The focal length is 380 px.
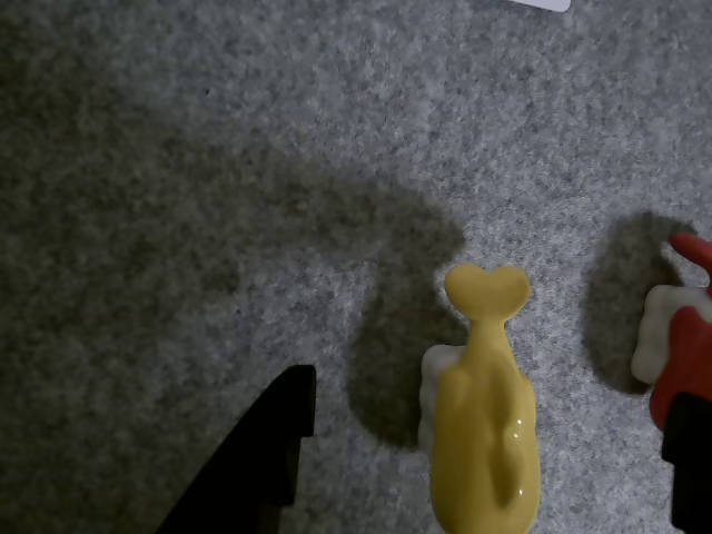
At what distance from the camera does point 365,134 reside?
163 mm

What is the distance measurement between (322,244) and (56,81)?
11.0 centimetres

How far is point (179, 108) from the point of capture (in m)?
0.14

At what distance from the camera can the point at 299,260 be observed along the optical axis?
156mm

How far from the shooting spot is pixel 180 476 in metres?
0.14

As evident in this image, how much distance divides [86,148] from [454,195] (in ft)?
0.47

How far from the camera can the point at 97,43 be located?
0.14m

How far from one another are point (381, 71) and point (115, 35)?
0.332 feet

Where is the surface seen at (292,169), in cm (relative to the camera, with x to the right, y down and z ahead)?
(-2.5, -4.1, 15.5)

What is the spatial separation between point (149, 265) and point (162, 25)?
0.293 feet

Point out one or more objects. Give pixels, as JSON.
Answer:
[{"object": "egg sushi", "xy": [484, 423]}]

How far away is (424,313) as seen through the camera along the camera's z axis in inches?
6.67

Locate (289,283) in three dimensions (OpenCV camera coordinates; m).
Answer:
(-0.026, 0.004, 0.155)

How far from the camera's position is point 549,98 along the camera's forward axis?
0.608ft

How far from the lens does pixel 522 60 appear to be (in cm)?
18.2
